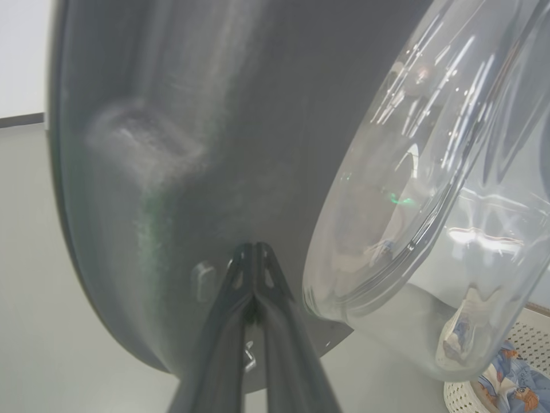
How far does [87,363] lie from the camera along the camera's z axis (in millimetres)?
478

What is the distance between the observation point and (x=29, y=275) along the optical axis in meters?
0.566

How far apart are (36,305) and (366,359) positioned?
653mm

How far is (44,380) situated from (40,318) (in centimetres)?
12.2

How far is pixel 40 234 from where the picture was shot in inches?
25.08

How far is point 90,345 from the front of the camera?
49.9cm

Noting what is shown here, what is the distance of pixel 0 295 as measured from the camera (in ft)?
1.738

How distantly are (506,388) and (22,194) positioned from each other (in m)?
1.144

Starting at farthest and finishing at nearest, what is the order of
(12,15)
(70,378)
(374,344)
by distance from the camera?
(12,15), (374,344), (70,378)

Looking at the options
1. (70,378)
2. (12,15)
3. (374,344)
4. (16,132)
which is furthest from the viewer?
(16,132)

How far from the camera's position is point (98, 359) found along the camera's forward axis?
486 millimetres

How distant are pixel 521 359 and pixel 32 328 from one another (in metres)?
0.910

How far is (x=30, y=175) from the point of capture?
0.772 metres

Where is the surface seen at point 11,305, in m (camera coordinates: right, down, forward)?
(-0.517, 0.196, 0.523)

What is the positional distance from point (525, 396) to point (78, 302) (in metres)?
0.797

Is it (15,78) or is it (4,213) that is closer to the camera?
(4,213)

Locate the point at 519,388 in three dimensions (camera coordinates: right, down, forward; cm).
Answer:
(40.1, 29.7, 46.6)

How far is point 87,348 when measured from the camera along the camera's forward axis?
496 millimetres

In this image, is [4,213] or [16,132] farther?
[16,132]

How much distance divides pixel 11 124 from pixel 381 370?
51.70 inches

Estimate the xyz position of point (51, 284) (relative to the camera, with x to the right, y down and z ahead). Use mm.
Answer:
(-461, 161, 561)

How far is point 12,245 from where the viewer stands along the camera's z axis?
23.97 inches

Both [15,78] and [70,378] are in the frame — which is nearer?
[70,378]
